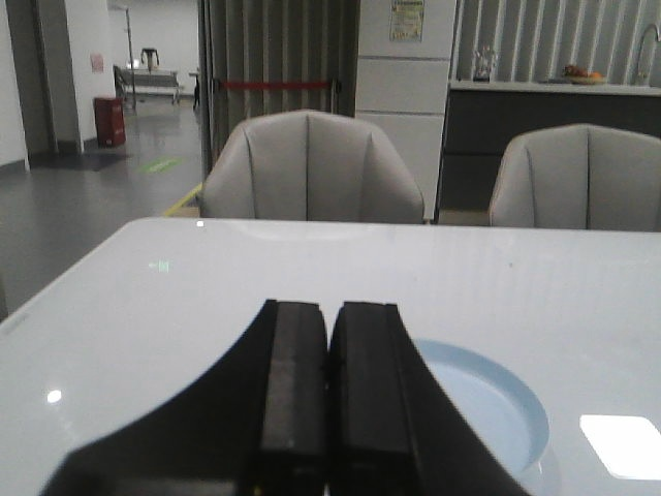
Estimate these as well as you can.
Between the spot at pixel 308,457 and the spot at pixel 484,315, the object deeper in the scene is the spot at pixel 484,315.
Measured from the camera, the spot at pixel 497,186 is 106.1 cm away.
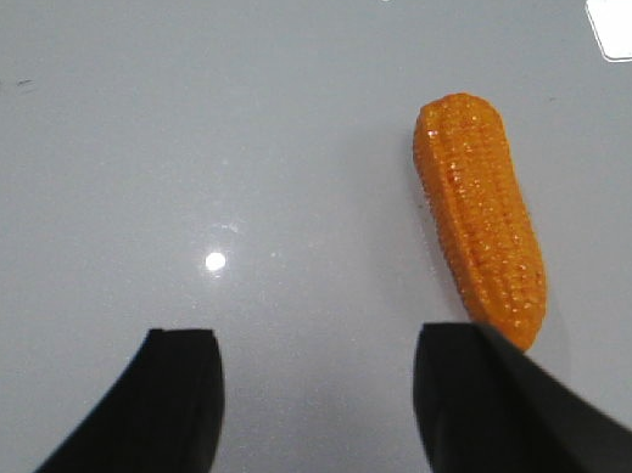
Between the spot at pixel 55,393 and the spot at pixel 205,173, the object deeper in the scene is the spot at pixel 205,173.
Measured from the camera, the spot at pixel 350,472 is 26.0 cm away.
